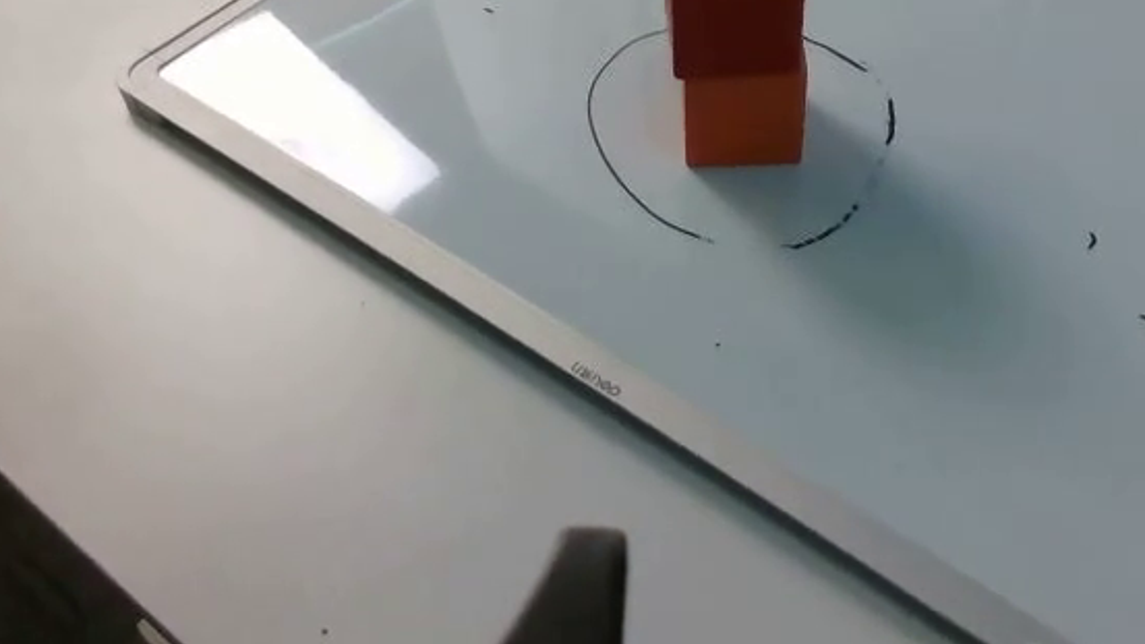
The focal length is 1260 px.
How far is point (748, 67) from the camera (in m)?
0.489
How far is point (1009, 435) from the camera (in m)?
0.443
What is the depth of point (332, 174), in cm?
54.4
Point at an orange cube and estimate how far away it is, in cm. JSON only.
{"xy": [742, 116], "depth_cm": 50.9}
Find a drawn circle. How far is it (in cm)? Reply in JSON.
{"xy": [787, 206], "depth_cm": 51.7}
